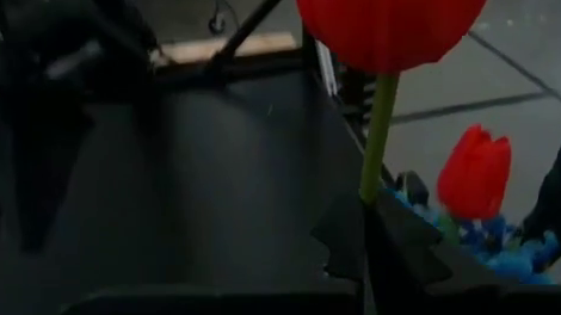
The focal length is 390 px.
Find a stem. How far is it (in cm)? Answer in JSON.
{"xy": [388, 80], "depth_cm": 8.9}
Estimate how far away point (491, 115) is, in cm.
227.8
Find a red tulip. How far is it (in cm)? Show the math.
Position in the image: (473, 181)
Endpoints: (462, 219), (487, 132)
Apparent size = √((487 − 462)² + (219 − 132)²) = 91 px
Real size ≈ 4.4 cm
Depth = focal length × real size ÷ apparent size = 390 × 4.4 ÷ 91 = 18.9 cm
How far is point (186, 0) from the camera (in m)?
3.230
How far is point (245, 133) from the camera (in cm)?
68.3
